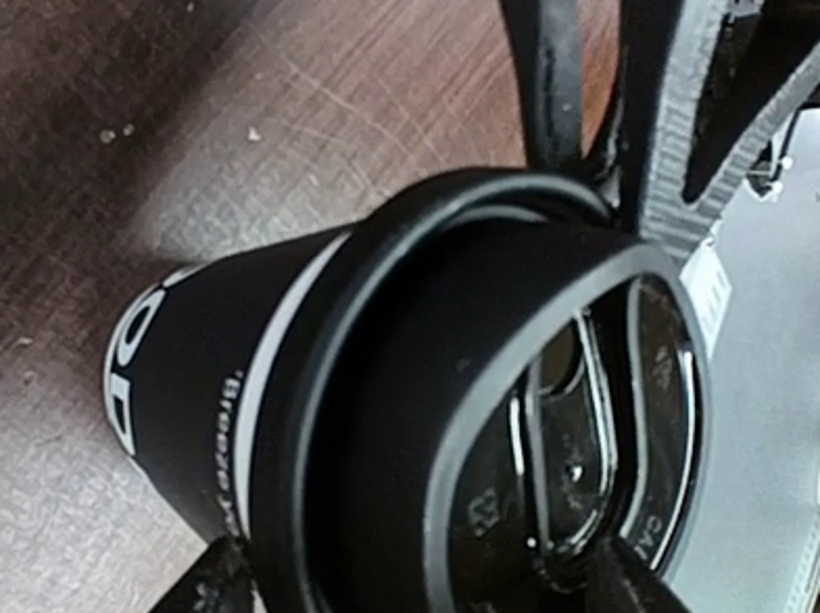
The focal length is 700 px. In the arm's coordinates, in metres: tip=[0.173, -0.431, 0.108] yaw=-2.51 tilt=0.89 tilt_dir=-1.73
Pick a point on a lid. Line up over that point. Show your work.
Lid: pixel (560, 420)
Where the gripper would land: (418, 574)
Offset right in the picture ≈ 0.017 m
Offset up in the picture ≈ 0.023 m
Picture right, in the arm's axes = (cos(yaw), sin(yaw)) = (cos(-2.51), sin(-2.51)) = (-0.807, -0.590)
Picture up, in the arm's axes = (-sin(yaw), cos(yaw)) = (0.590, -0.807)
Move = offset right × picture right + offset up × picture up = 0.017 × (-0.807, -0.590) + 0.023 × (0.590, -0.807) = (0.000, -0.029) m
New position = tip + move = (0.173, -0.431) + (0.000, -0.029) = (0.173, -0.460) m
Length of the move = √(0.000² + (-0.029)²) = 0.029 m
Lined up already (within 0.02 m)? 0.029 ≥ 0.02, so no
